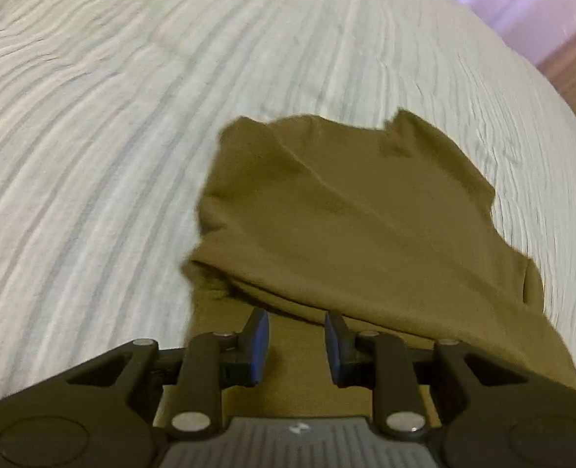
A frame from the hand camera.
| depth to the white ribbed bedspread located at (61, 136) | 20.6 cm. |
| the spot at pixel (18, 271) distance to camera | 16.1 cm. |
| the white ribbed bedspread located at (61, 136) ↔ the spot at pixel (50, 153) distance | 1.6 cm. |
